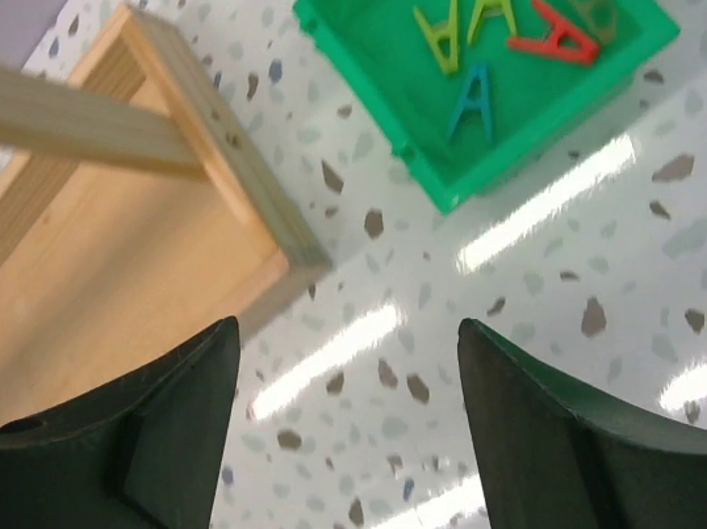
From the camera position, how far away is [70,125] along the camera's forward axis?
0.263 meters

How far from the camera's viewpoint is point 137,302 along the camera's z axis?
43.8cm

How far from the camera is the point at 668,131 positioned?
10.75 inches

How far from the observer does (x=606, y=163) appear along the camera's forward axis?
0.287 m

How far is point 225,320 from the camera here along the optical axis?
14.1 cm

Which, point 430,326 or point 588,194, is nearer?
point 588,194

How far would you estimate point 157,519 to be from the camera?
8.6 cm

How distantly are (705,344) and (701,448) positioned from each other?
0.261 meters

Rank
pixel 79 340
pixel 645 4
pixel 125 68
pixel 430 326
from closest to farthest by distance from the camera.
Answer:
pixel 645 4 < pixel 430 326 < pixel 125 68 < pixel 79 340

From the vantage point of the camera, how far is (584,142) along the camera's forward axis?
0.291 metres

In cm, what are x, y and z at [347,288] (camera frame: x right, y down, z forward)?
(-0.4, 1.6, 35.9)

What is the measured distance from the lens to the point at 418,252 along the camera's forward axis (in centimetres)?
33.6

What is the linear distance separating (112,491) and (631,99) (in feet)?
0.998

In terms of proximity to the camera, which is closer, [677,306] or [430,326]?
[677,306]

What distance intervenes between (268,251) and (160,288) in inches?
5.94

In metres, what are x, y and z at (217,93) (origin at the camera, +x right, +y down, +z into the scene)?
(-0.103, -0.129, 0.391)

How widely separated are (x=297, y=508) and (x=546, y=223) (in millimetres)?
272
